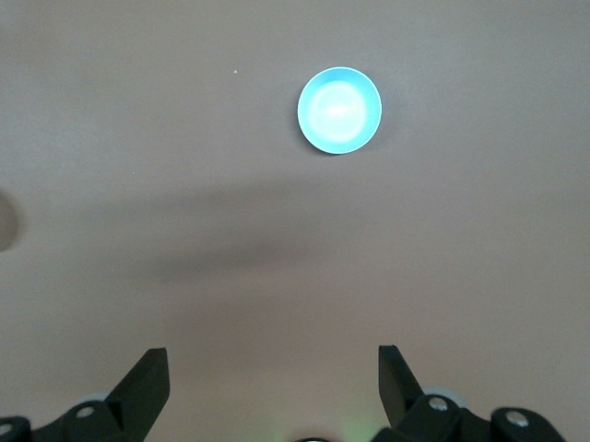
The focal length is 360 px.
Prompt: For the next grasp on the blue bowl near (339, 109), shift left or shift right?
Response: right

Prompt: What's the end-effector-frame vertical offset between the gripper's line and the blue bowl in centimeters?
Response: up 18.6

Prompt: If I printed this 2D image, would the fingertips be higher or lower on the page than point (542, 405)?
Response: higher

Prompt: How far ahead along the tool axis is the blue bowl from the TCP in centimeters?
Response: 39.7

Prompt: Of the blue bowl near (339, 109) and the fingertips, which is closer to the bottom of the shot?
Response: the fingertips

